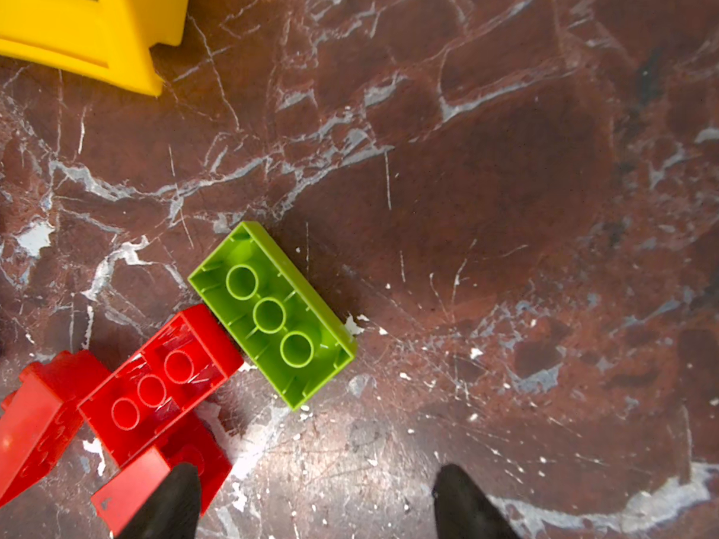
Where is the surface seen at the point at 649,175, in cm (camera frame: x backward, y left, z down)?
(-16.0, -10.5, -3.3)

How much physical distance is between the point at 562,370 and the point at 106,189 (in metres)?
0.209

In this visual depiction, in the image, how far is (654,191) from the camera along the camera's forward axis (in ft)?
0.526

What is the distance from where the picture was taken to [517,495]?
0.175 metres

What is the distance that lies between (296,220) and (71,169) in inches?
4.42

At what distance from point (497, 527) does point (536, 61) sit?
0.148 metres

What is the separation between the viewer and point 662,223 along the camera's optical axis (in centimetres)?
16.1

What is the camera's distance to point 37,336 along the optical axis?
184 mm

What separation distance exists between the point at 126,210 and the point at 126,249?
0.017 meters

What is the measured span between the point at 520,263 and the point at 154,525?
14.5 centimetres

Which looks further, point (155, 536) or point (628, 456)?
point (628, 456)

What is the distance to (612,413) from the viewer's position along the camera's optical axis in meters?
0.170

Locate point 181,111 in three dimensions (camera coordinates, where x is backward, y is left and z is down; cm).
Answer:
(-16.8, 8.0, -6.6)

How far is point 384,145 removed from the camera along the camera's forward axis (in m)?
0.164

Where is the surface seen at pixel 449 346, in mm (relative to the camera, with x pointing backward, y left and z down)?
(-171, -35, 29)

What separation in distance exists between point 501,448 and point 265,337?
0.105 metres

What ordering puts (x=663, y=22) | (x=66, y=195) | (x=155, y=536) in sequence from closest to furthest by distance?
(x=155, y=536), (x=663, y=22), (x=66, y=195)

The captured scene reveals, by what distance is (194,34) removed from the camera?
16.4cm

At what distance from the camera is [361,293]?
17.1 centimetres

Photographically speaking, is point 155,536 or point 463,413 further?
point 463,413

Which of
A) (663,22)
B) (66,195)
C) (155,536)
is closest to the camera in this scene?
(155,536)

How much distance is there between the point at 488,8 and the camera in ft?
0.514
